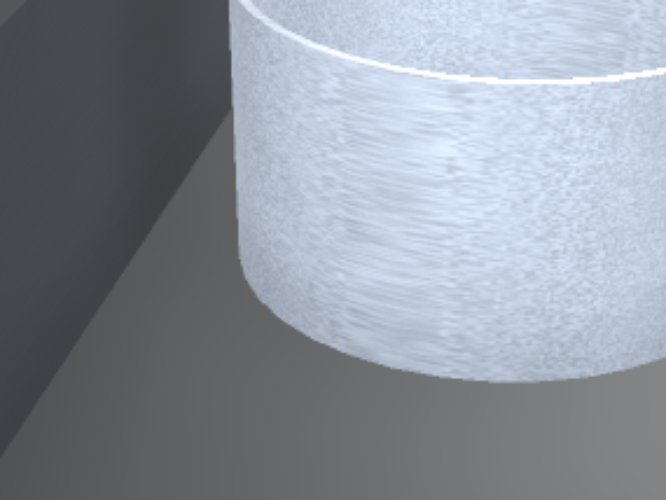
Does the point at (293, 125) lie beyond 90 cm of the camera? (yes/no)
No.
which one is more distant the pot near (615, 169) or the point at (636, 31)
The point at (636, 31).
Distance of the pot near (615, 169) relative to the point at (22, 302)?
16.6 cm.
